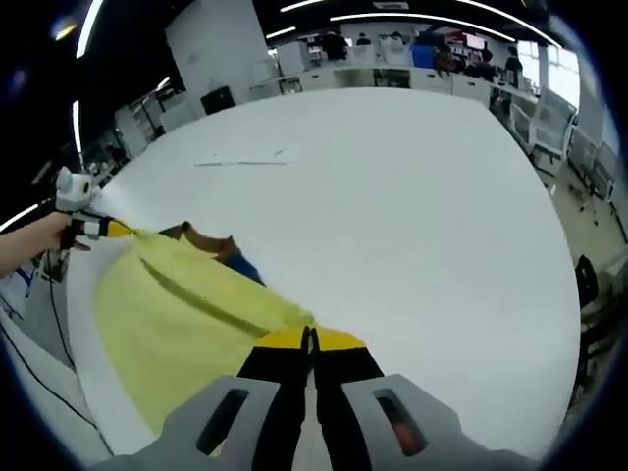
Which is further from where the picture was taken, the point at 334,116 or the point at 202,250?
the point at 334,116

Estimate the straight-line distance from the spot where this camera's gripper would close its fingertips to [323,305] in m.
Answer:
0.029

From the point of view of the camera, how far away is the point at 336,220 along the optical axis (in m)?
0.213

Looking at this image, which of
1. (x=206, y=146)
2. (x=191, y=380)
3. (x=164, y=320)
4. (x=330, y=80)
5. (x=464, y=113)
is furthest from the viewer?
(x=330, y=80)

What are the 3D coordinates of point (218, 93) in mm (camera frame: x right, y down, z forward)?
(-1189, -1826, 2015)

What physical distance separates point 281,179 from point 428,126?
31.4 cm

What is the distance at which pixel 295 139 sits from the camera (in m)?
0.379

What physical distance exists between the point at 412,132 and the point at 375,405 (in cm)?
39.6

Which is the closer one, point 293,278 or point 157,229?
point 293,278

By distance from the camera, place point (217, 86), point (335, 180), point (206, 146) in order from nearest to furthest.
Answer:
1. point (335, 180)
2. point (206, 146)
3. point (217, 86)

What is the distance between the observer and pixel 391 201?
8.40 inches

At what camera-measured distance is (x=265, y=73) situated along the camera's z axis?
73.19 inches

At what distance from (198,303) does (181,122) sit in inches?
94.86

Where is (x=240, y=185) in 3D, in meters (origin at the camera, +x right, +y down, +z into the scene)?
(-0.111, -0.079, 0.309)

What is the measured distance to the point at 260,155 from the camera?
0.365 metres

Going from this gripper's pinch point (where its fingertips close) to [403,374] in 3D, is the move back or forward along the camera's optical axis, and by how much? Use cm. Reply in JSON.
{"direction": "back", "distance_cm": 2.1}

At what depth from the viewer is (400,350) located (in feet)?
0.390

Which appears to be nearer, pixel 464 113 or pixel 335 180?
pixel 335 180

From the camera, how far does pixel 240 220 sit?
0.820 ft

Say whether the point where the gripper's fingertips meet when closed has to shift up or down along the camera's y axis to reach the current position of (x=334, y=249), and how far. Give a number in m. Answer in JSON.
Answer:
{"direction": "up", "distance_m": 0.043}

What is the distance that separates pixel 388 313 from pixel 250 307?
0.105m

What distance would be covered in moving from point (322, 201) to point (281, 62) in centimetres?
243.5

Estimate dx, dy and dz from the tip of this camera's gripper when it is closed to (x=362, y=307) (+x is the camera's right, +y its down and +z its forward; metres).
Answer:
(0.028, -0.001, 0.020)

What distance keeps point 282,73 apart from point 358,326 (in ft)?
8.791

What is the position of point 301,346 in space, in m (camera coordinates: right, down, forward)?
(-0.004, 0.050, 0.084)

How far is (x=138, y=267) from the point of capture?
22.9 centimetres

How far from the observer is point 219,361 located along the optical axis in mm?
131
